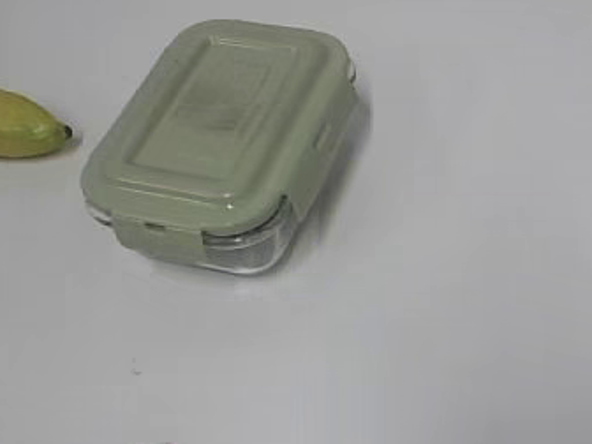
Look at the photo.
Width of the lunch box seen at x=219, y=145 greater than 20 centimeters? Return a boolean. False
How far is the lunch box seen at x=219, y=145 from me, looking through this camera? 0.41 meters.
